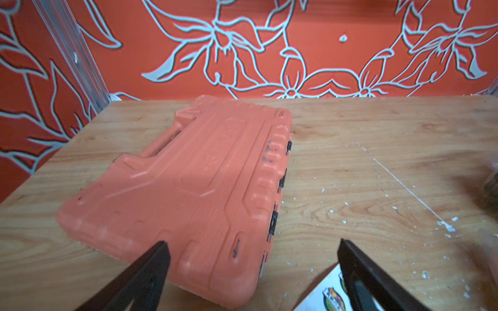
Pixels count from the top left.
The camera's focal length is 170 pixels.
the orange tool case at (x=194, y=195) side relative to gripper (left/right) = left
the orange tool case along-axis offset from fingertips (metres) = 0.071
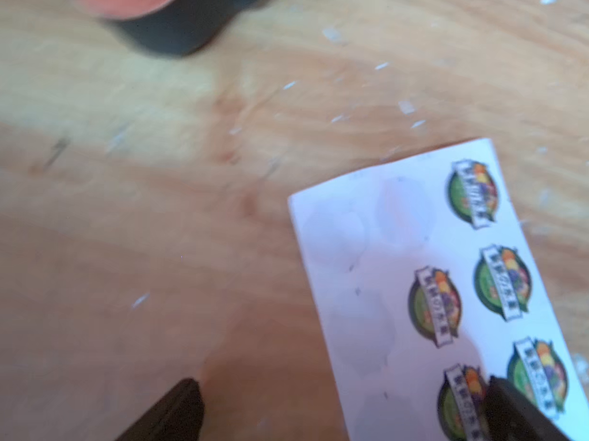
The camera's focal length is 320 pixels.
the sticker sheet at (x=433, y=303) side relative to gripper (left/right) = right
the sticker sheet along-axis offset from fingertips (metres) = 0.019
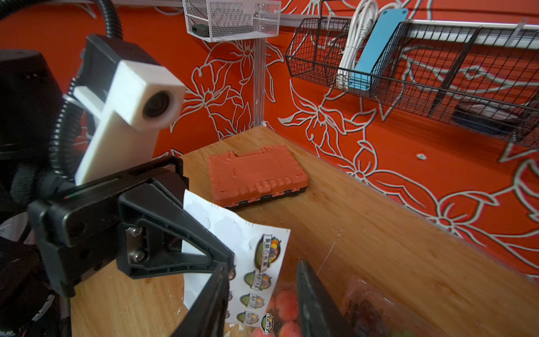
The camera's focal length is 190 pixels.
the sticker sheet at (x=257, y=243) along-axis offset from fingertips (metres) = 0.026
